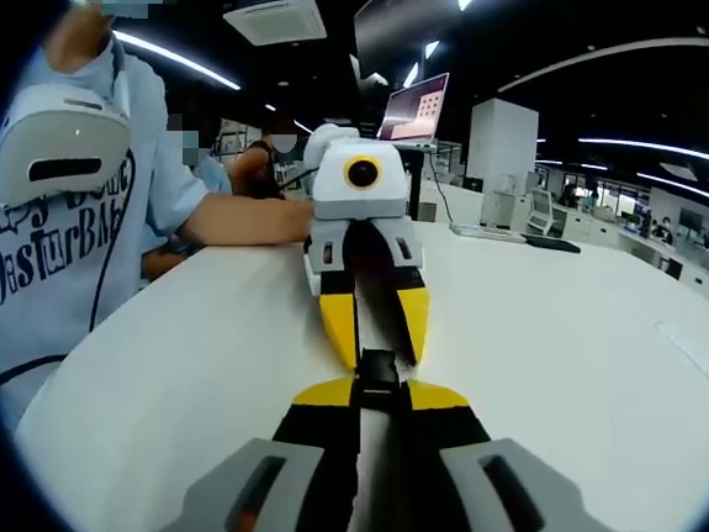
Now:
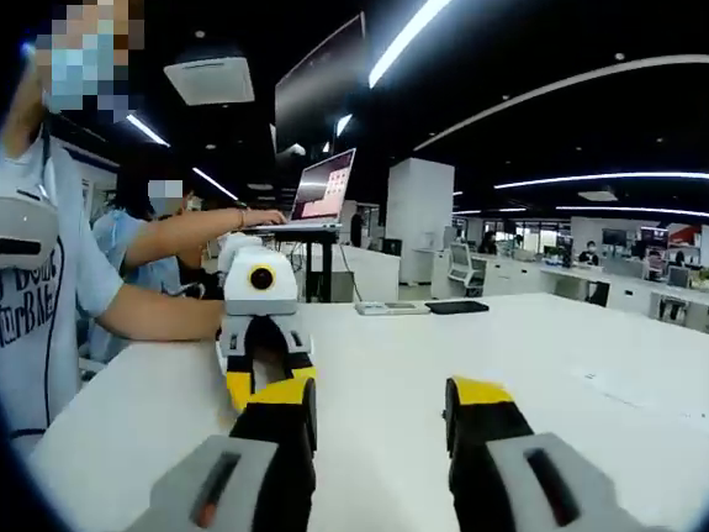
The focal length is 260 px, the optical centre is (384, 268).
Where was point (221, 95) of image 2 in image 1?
[289, 34]
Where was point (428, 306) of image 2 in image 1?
[523, 237]
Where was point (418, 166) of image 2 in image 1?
[502, 107]
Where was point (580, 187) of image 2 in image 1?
[662, 157]
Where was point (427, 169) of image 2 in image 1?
[510, 112]
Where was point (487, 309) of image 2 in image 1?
[579, 251]
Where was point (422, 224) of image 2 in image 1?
[504, 166]
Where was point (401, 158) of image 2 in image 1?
[484, 98]
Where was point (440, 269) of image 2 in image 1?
[520, 214]
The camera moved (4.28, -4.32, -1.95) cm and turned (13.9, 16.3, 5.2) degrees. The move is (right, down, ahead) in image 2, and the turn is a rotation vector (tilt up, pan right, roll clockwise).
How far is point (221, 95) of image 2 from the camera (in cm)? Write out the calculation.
Match in image 1: (289, 34)
Lens distortion: too large to triangulate
Depth by eye: about 199.3 cm
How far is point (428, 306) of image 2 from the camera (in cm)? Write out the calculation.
Match in image 1: (523, 237)
Lens distortion: too large to triangulate
Depth by eye: about 58.2 cm
